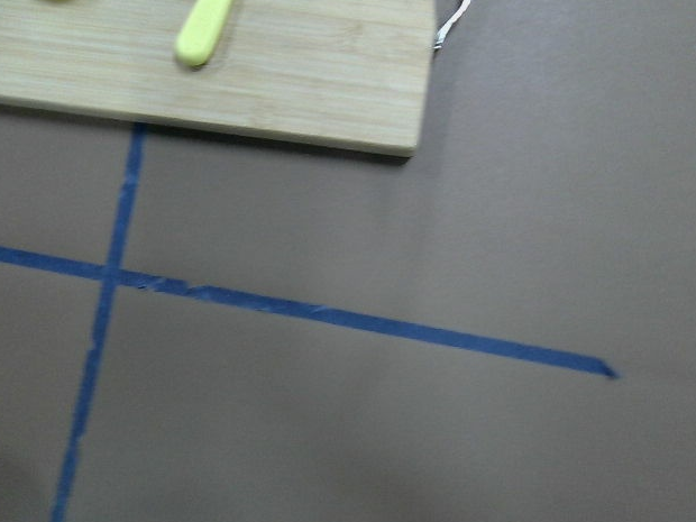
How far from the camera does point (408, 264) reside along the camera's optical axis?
324mm

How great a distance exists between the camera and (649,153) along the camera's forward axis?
0.323 metres

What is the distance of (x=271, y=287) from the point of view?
12.80 inches

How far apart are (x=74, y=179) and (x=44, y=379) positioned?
12.8cm

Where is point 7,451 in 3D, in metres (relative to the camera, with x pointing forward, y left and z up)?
(0.325, 0.214, -0.120)

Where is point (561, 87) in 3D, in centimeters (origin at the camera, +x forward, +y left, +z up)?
(32.5, -13.4, 10.9)

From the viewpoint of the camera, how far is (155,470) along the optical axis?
1.059ft

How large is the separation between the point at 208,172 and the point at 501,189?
0.184 meters

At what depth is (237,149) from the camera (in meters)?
0.328

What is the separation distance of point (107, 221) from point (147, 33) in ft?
0.393

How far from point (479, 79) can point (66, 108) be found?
25.7 cm

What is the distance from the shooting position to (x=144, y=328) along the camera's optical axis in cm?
32.6

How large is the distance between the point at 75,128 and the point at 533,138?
29.0 centimetres

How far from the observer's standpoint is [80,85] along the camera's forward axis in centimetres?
31.6

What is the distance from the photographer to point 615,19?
1.070ft

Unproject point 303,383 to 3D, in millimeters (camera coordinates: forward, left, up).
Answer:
(323, 28, -76)

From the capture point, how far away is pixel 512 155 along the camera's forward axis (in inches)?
12.78

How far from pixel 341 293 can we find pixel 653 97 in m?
0.231
